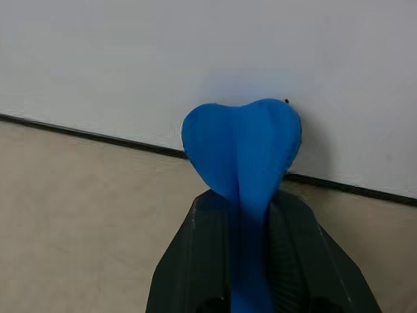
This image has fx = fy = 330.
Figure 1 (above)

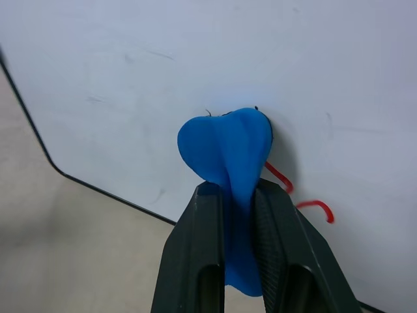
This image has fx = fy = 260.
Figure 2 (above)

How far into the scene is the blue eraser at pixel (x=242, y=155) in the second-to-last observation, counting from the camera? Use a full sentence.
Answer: The blue eraser at pixel (x=242, y=155) in the second-to-last observation is at a depth of 9.2 centimeters.
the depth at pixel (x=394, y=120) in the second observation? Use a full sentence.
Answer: The camera sees pixel (x=394, y=120) in the second observation at a depth of 7.8 centimeters.
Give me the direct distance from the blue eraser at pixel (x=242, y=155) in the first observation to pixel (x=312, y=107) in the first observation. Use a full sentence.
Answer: A straight line from the blue eraser at pixel (x=242, y=155) in the first observation to pixel (x=312, y=107) in the first observation would be 2.5 centimeters long.
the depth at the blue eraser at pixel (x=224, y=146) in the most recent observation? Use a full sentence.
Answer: The distance between the lens and the blue eraser at pixel (x=224, y=146) in the most recent observation is 9.0 centimeters.
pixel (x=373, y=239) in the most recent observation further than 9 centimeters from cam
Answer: Yes
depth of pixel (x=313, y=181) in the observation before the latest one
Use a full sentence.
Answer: The camera's distance to pixel (x=313, y=181) in the observation before the latest one comes out to 11.2 centimeters.
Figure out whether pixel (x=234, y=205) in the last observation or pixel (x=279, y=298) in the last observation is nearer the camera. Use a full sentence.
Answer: Checking pixel (x=279, y=298) in the last observation against pixel (x=234, y=205) in the last observation, the one with less depth is pixel (x=279, y=298) in the last observation.
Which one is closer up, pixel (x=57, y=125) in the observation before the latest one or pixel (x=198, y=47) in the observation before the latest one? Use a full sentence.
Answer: Looking at pixel (x=57, y=125) in the observation before the latest one and pixel (x=198, y=47) in the observation before the latest one, what sits nearer the lens is pixel (x=198, y=47) in the observation before the latest one.
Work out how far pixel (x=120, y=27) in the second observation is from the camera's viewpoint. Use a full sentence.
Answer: The z-distance from the camera to pixel (x=120, y=27) in the second observation is 9.7 centimeters.
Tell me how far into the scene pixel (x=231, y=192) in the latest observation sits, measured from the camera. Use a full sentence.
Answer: Pixel (x=231, y=192) in the latest observation appears at a camera distance of 9.1 centimeters.
